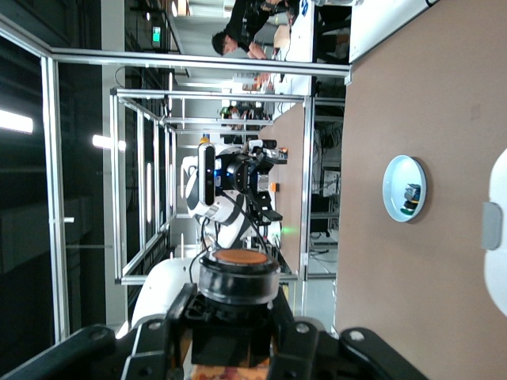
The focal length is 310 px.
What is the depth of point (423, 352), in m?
0.768
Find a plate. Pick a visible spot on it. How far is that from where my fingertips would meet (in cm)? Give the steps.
Where the fingertips would meet: pixel (235, 302), depth ≈ 16.4 cm
Plate: pixel (404, 177), depth ≈ 84.3 cm
Forward = object depth − fingertip depth = 84.3 − 16.4 = 67.9 cm
Right of the fingertips ≈ 42.2 cm
Down from the fingertips ≈ -9.7 cm
Straight-line distance = √(forward² + right² + down²) = √(67.9² + 42.2² + (-9.7)²) = 80.5 cm
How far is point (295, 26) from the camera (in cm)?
221.7
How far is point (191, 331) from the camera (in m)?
0.136
